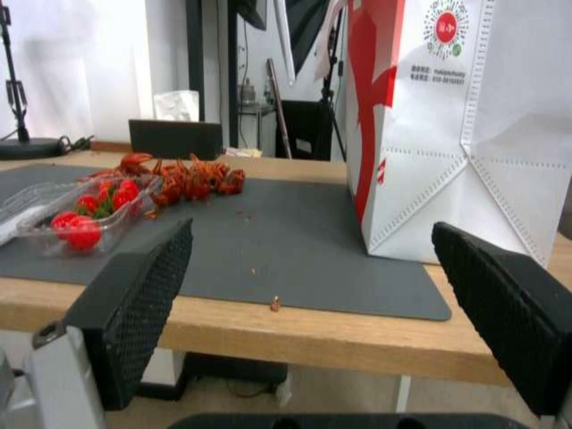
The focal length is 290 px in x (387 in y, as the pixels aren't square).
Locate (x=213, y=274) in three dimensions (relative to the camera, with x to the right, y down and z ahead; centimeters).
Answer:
(-7.9, 4.6, 30.6)

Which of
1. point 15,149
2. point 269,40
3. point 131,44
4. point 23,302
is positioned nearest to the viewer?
point 23,302

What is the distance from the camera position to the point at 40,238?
12.54 inches

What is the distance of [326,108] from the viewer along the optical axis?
7.301ft

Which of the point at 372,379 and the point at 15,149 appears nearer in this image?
the point at 15,149

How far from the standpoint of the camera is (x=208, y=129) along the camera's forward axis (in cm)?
79.0

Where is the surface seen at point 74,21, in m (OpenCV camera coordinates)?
(-0.632, -0.436, 0.851)

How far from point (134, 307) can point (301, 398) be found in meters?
1.241

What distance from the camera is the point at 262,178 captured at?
655mm

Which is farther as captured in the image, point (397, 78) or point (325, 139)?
point (325, 139)

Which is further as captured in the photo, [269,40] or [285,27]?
[269,40]

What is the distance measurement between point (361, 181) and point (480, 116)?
14.4cm

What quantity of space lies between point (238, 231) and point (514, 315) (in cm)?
34.9

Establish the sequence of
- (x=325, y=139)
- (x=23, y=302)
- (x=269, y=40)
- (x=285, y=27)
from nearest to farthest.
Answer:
1. (x=23, y=302)
2. (x=285, y=27)
3. (x=325, y=139)
4. (x=269, y=40)

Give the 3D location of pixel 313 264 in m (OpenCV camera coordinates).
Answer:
(0.029, 0.040, 0.330)

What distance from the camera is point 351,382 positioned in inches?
49.70

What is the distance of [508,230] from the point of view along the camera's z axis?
0.317 m

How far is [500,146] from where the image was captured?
302mm

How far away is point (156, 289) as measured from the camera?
0.303 feet

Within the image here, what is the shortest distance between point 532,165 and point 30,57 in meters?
1.244

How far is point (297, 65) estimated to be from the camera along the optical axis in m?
1.349

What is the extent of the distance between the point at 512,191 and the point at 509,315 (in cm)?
29.1

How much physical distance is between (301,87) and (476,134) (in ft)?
8.802
